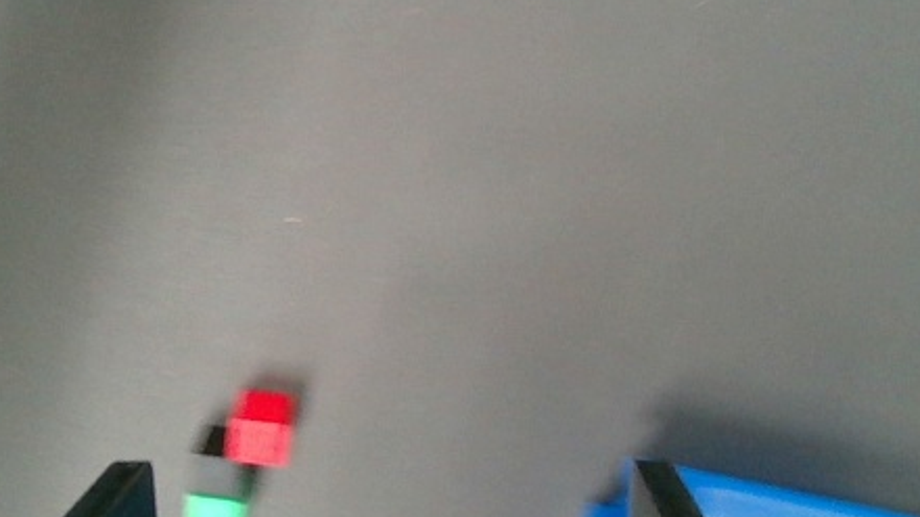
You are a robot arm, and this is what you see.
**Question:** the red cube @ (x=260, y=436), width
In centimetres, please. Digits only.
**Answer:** 4

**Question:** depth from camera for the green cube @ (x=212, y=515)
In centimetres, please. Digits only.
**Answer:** 57

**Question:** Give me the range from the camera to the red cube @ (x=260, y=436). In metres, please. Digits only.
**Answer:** 0.55

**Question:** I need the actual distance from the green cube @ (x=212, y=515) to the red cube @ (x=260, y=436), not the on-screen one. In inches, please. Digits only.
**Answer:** 3

